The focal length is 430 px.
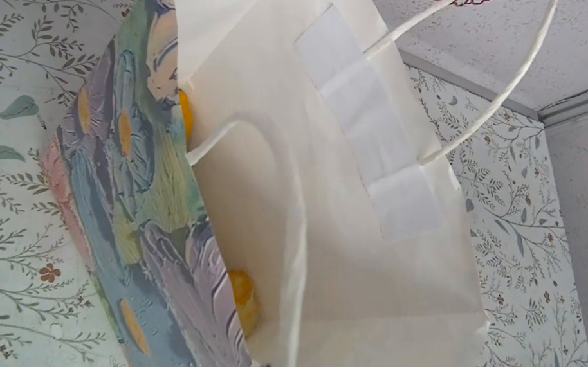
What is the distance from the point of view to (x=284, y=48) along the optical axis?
25.7cm

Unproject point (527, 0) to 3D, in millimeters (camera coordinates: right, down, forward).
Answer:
(337, -251, 625)

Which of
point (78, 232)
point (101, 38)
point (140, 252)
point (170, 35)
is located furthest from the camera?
point (101, 38)

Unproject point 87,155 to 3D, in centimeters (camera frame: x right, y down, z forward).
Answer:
(-12.4, -1.6, 25.3)

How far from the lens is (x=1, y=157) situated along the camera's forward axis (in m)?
0.34

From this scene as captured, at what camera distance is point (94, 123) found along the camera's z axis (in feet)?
0.76

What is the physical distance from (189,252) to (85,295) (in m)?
0.24

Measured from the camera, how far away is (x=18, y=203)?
345 millimetres

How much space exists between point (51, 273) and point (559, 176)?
937 mm

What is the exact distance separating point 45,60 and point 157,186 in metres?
0.29

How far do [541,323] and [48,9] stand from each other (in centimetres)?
79.2

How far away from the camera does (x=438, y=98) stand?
71.0cm

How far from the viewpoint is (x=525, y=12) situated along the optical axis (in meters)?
0.65

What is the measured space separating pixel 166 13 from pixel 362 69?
0.12 metres

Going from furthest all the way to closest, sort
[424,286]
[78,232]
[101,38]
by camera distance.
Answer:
[101,38]
[78,232]
[424,286]

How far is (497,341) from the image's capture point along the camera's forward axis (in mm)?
649

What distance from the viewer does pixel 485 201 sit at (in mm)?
714

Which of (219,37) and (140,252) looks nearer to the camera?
(140,252)

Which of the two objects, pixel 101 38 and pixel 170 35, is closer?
pixel 170 35

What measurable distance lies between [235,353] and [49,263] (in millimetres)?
263

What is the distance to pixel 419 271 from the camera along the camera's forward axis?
25.1cm

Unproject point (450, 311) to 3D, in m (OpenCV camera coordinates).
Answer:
(0.082, 0.063, 0.239)
